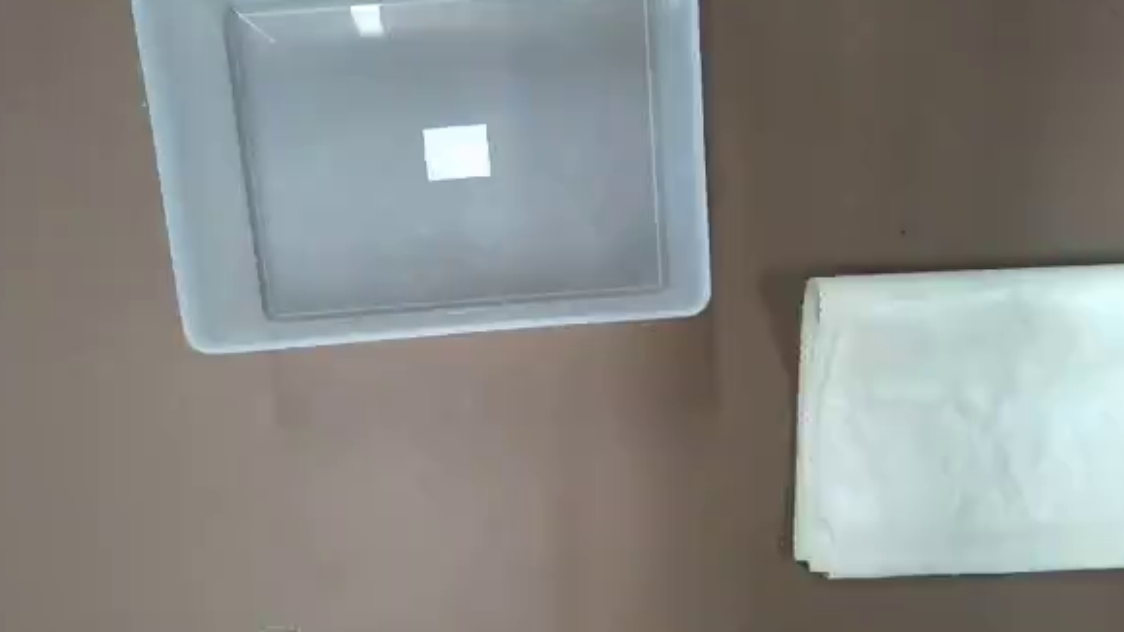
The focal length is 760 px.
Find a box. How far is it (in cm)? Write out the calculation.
Position in the image: (437, 322)
Edge pixels: (155, 142), (701, 118)
Size in pixels = √((701 - 155)² + (142 - 118)²) = 547 px
Physical size ≈ 32.4 cm
Depth = focal length · physical size / size in pixels = 760 · 32.4 / 547 = 45.0 cm
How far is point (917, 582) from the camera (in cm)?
59.3
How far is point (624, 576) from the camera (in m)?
0.587
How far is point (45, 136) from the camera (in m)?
0.531
